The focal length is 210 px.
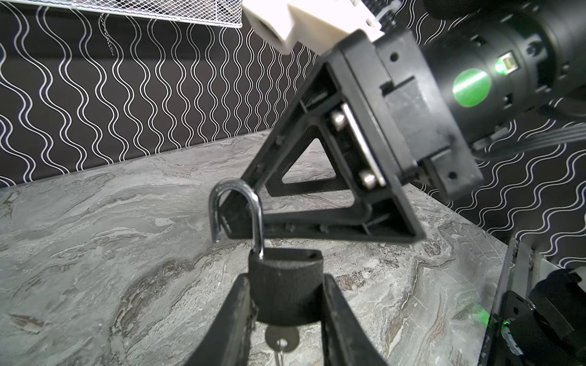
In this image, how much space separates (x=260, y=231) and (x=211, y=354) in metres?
0.041

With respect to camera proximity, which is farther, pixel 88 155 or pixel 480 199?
pixel 480 199

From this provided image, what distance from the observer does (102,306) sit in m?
0.285

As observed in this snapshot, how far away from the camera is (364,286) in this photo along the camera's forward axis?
0.369 metres

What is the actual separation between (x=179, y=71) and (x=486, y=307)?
81.2 cm

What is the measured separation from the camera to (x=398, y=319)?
336 mm

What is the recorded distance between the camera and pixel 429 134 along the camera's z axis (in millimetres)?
74

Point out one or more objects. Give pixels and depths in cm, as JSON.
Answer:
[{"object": "black padlock", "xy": [285, 281], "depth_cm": 8.1}, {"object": "steel shackle", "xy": [236, 212], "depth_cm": 9.2}]

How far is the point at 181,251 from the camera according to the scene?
1.191 feet

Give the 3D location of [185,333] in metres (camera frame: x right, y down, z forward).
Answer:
(-0.139, 0.206, 0.278)

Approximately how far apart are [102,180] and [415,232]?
0.593 metres

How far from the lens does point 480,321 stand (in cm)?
35.4

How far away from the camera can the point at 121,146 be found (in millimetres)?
525

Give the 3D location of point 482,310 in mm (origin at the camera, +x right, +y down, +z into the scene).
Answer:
(350, 234, 369)

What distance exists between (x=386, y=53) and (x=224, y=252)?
0.381m

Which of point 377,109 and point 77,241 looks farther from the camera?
point 77,241

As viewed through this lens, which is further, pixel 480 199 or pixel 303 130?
pixel 480 199

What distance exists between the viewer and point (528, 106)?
95 mm
